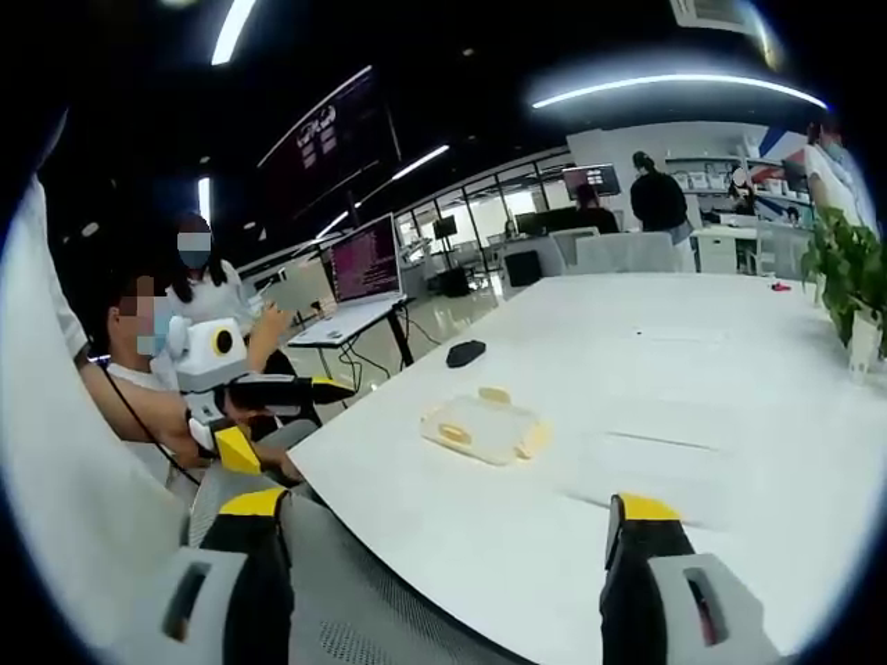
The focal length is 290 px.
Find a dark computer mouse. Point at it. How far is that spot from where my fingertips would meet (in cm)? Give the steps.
Where the fingertips would meet: pixel (469, 472), depth ≈ 12.8 cm
Dark computer mouse: pixel (460, 353), depth ≈ 65.2 cm
Ahead = object depth − fingertip depth = 65.2 − 12.8 = 52.4 cm
Right of the fingertips ≈ 2.4 cm
Down from the fingertips ≈ -5.4 cm
Distance = √(ahead² + right² + down²) = √(52.4² + 2.4² + (-5.4)²) = 52.7 cm
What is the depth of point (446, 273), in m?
5.092
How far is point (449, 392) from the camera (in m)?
0.551
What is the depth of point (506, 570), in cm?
20.7
